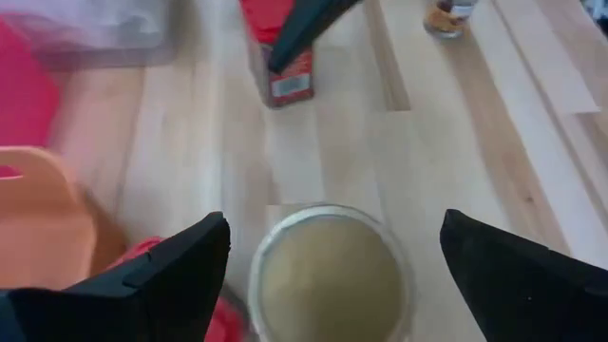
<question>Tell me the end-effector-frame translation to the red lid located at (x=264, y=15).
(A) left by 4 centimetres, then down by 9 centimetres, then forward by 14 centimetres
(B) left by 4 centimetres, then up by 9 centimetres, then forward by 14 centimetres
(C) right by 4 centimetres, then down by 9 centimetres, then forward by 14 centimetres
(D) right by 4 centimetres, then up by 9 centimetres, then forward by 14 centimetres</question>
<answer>(B)</answer>
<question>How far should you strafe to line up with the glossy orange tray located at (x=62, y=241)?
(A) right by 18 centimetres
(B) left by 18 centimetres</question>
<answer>(B)</answer>
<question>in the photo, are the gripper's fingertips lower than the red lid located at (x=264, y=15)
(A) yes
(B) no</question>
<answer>(A)</answer>
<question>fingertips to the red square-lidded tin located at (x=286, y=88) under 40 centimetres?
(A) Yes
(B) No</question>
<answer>(A)</answer>
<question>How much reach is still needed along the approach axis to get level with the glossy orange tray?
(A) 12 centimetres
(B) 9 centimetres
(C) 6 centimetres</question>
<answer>(B)</answer>
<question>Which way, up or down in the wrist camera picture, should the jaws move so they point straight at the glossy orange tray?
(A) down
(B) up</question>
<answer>(A)</answer>
